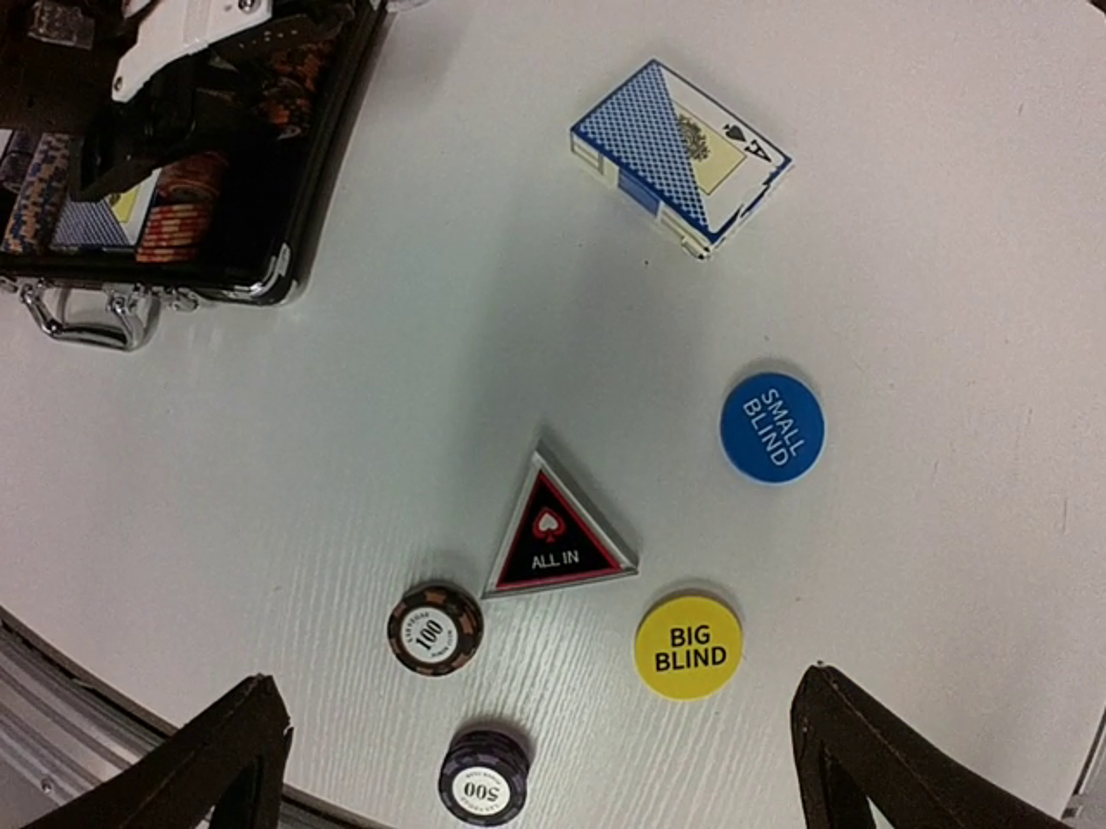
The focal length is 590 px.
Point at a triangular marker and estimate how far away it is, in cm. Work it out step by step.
Position in the image: (559, 544)
Endpoints: (541, 449), (561, 586)
Size in the image = √((561 - 541)² + (586 - 449)²) = 138 px
Real size ≈ 6.2 cm
Distance = focal length × real size / size in the image = 590 × 6.2 / 138 = 26.5 cm
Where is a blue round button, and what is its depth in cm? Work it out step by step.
Position in the image: (773, 423)
Endpoints: (773, 373), (773, 482)
Size in the image = 482 - 373 = 109 px
Real size ≈ 5.0 cm
Distance = focal length × real size / size in the image = 590 × 5.0 / 109 = 27.1 cm
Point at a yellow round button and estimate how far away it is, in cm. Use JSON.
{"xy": [688, 638], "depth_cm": 24.9}
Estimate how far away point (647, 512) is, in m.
0.26
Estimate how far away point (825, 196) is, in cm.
27.3
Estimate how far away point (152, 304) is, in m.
0.29
